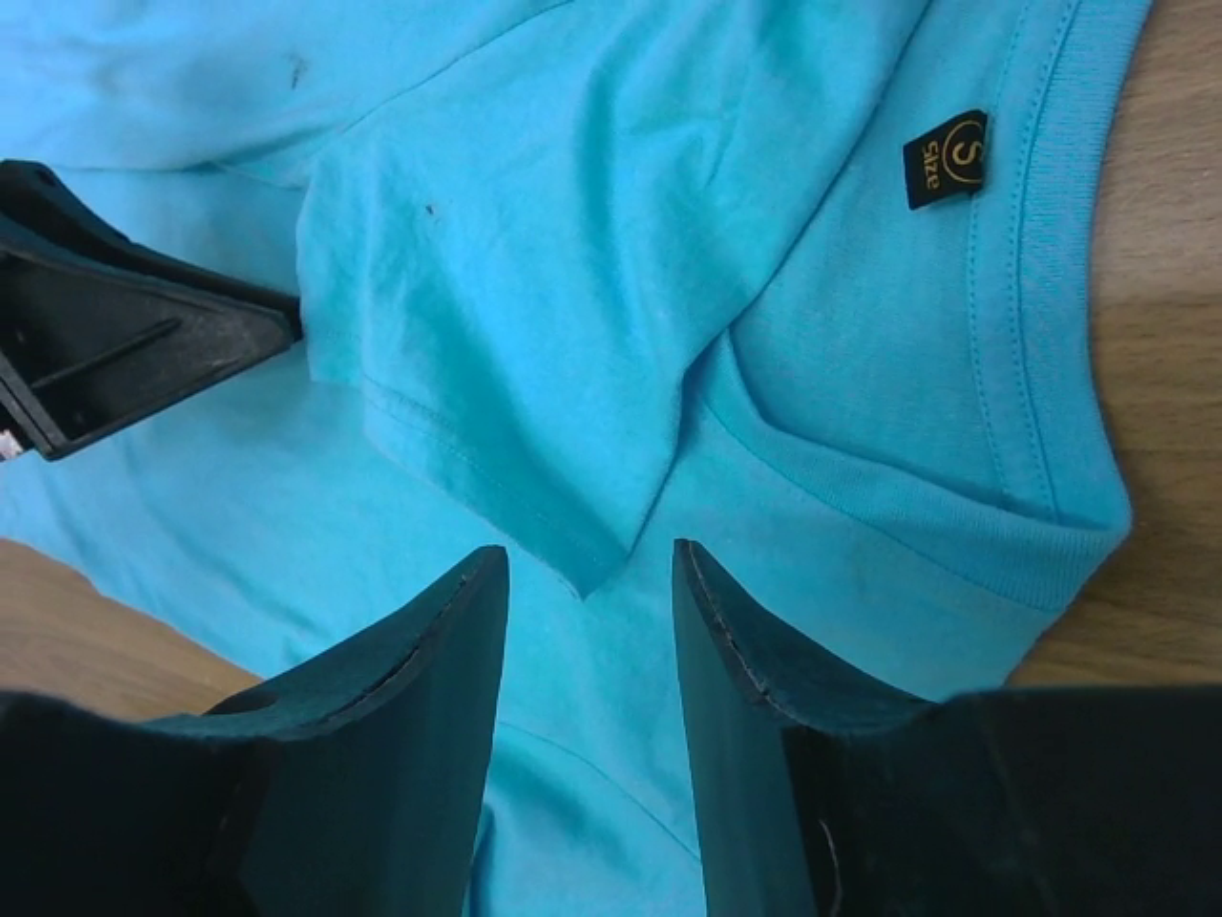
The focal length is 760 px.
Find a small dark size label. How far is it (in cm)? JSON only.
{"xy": [948, 157], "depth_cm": 15.6}
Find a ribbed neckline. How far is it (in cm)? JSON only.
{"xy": [1041, 363], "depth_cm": 15.7}
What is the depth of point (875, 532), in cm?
18.1
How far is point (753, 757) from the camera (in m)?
0.063
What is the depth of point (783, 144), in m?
0.173
